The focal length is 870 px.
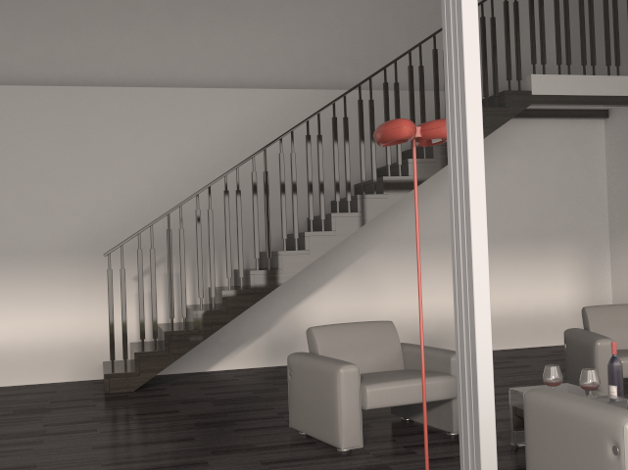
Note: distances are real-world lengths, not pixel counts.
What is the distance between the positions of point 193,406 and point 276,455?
77.4 inches

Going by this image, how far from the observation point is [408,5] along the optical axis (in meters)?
10.9

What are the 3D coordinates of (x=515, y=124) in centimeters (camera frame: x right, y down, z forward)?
(237, -129, 1013)

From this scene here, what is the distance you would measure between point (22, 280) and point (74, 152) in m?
1.39

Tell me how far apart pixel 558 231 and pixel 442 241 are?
4.88ft

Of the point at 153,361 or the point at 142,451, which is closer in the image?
the point at 142,451

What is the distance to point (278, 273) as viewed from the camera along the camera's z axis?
8.38m

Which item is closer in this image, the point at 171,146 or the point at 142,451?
the point at 142,451

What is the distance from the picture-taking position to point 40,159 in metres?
8.82

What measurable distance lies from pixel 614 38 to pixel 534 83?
1.14 metres

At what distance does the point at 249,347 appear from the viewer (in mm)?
9289

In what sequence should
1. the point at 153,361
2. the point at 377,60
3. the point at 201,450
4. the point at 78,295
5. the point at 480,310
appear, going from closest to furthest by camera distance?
the point at 480,310, the point at 201,450, the point at 153,361, the point at 78,295, the point at 377,60

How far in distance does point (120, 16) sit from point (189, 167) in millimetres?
2202

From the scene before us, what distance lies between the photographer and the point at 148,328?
904cm

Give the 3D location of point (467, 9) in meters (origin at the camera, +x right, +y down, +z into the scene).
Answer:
(0.48, -0.70, 2.68)

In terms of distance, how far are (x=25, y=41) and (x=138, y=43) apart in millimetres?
1233

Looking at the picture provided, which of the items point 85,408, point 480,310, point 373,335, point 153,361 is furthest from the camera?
point 153,361

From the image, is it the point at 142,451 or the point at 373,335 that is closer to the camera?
the point at 142,451

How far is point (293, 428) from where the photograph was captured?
19.2ft

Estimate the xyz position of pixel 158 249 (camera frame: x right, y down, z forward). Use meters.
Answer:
(-1.62, 0.15, 9.08)

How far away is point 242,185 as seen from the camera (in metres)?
9.32

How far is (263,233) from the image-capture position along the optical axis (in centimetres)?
936

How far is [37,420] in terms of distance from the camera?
6759 mm
